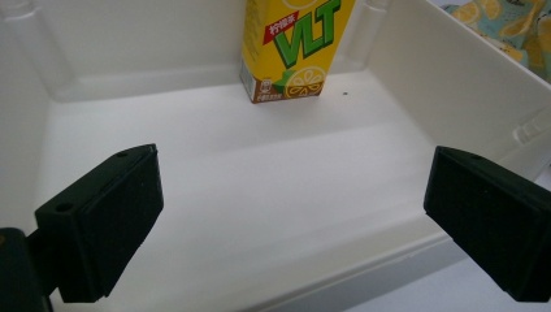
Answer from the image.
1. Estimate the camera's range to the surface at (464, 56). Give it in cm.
19.8 centimetres
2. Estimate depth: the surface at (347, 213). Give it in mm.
182 millimetres
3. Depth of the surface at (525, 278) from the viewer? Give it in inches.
2.4 inches
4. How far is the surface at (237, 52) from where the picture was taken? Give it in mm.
251 millimetres
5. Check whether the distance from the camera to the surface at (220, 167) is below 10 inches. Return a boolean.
true
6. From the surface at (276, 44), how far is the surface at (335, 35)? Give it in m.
0.045 metres
